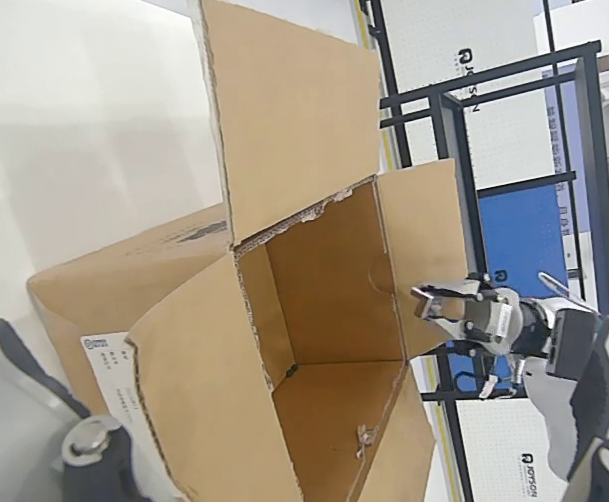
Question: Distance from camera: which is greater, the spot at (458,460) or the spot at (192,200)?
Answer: The spot at (458,460) is deeper.

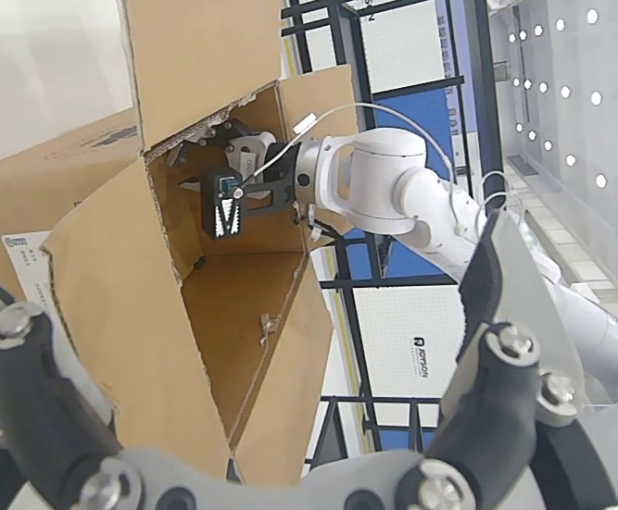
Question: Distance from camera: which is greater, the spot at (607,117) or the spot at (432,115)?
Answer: The spot at (607,117) is deeper.

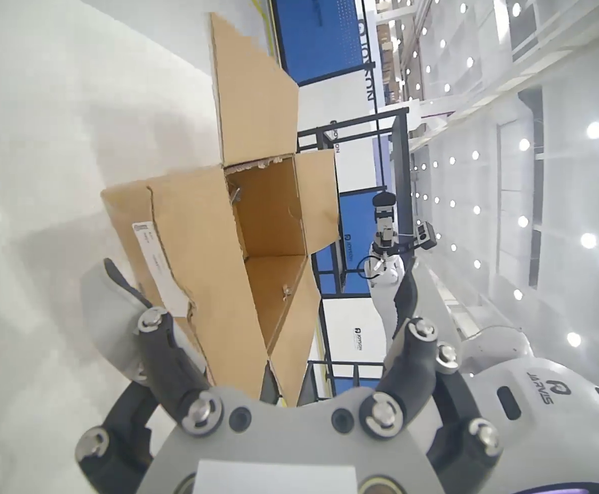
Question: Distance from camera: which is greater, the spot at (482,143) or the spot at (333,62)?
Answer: The spot at (482,143) is deeper.

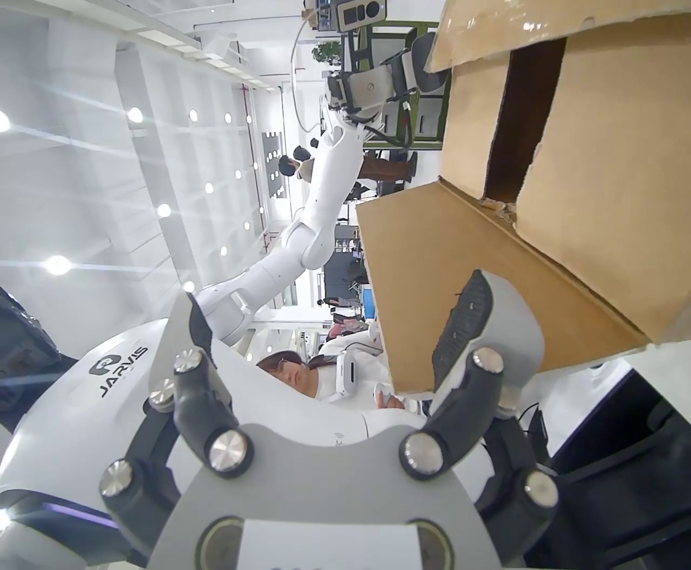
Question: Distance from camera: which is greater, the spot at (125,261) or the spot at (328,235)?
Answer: The spot at (125,261) is deeper.

